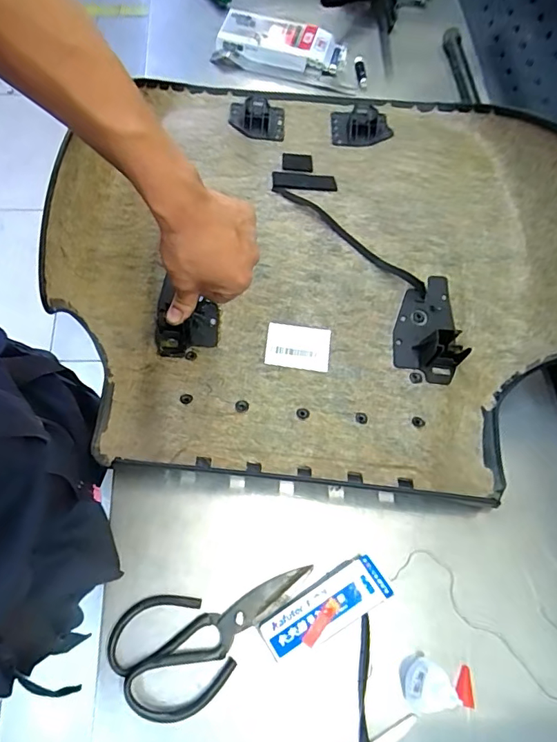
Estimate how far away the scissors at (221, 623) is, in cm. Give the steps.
Edges: (131, 709), (312, 566)
Actual size across the view ≈ 21.5 cm
Size in the image = √((312 − 131)² + (709 − 566)²) = 231 px
Focal length ≈ 480 px
Depth = focal length × actual size / size in the image = 480 × 21.5 / 231 = 44.7 cm
